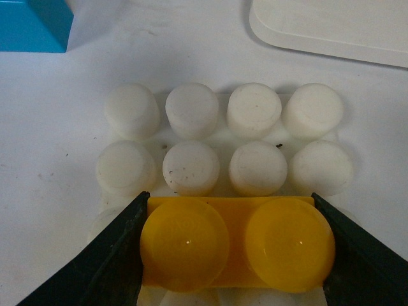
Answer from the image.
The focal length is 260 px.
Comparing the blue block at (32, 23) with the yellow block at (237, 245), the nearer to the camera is the yellow block.
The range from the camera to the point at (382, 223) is 12.3 centimetres.
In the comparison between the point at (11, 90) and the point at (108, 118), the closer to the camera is the point at (108, 118).
